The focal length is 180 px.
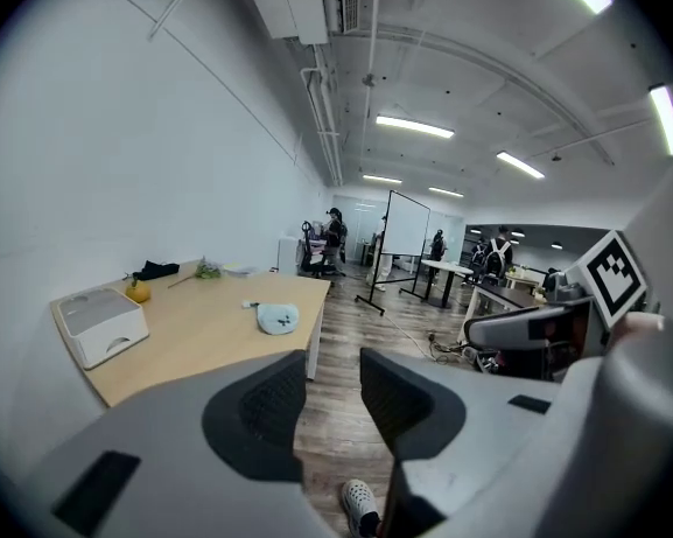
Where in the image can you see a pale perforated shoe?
[359, 508]

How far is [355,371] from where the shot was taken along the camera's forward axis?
4.344 ft

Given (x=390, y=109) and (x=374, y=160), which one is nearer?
(x=390, y=109)

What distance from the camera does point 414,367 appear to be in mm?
70

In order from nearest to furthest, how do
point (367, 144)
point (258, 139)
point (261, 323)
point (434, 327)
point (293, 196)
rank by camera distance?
point (261, 323), point (258, 139), point (434, 327), point (293, 196), point (367, 144)

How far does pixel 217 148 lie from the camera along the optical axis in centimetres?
102.9

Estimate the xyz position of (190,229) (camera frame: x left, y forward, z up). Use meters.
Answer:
(1.002, 0.982, 0.270)

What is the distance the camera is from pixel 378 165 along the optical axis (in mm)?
4989

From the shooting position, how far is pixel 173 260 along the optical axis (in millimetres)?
873

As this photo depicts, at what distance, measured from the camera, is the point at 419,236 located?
2.879m

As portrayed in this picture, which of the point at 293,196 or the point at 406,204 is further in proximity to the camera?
the point at 293,196

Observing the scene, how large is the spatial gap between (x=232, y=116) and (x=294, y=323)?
172.2cm

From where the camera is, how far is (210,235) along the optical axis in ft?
3.926

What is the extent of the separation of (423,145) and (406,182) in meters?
1.353

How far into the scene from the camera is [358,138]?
13.335ft

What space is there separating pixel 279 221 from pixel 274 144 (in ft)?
3.568

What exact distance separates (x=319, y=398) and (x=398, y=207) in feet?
7.994

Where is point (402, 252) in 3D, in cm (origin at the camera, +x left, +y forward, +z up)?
(-105.3, 269.7, 25.6)
